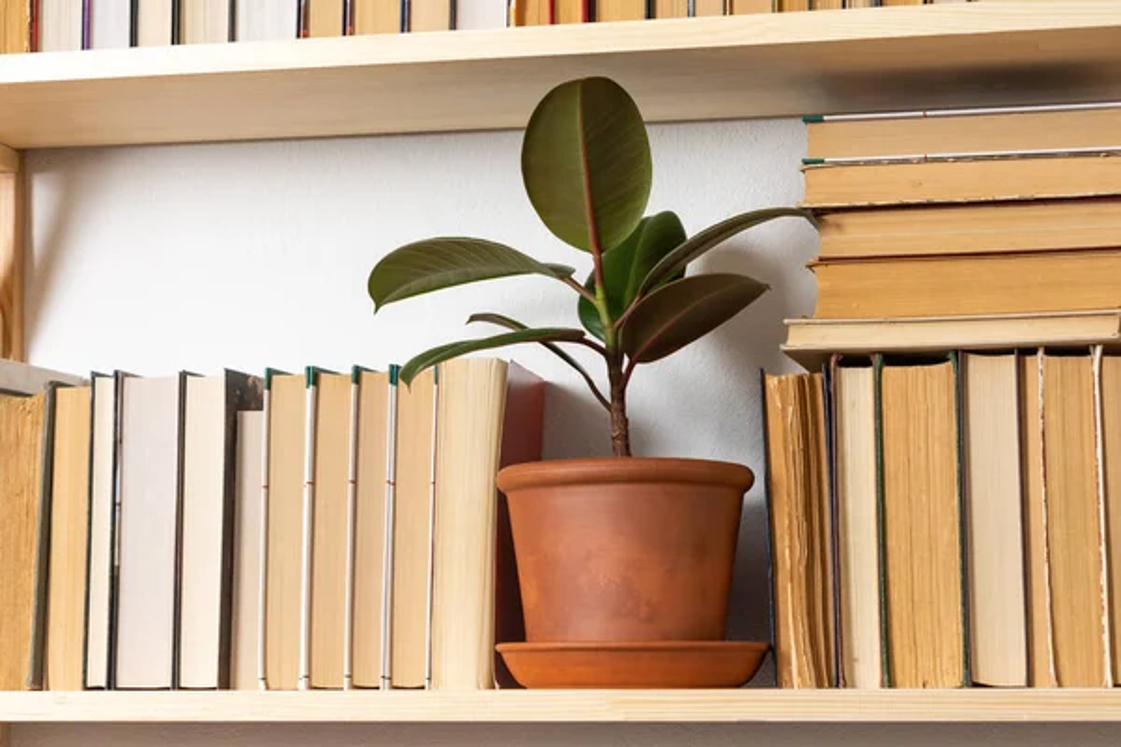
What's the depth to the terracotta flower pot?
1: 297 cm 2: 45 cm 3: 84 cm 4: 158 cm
4: 158 cm
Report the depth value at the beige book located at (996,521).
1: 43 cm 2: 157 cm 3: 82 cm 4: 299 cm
2: 157 cm
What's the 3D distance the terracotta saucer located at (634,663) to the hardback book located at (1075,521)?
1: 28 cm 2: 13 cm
1: 28 cm
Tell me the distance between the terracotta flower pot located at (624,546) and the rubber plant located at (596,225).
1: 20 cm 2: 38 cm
1: 20 cm
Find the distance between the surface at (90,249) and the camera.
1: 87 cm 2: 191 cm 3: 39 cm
2: 191 cm
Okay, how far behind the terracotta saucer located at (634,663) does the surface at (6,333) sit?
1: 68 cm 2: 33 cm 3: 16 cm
2: 33 cm
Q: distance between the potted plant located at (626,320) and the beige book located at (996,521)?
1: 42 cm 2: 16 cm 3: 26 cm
3: 26 cm
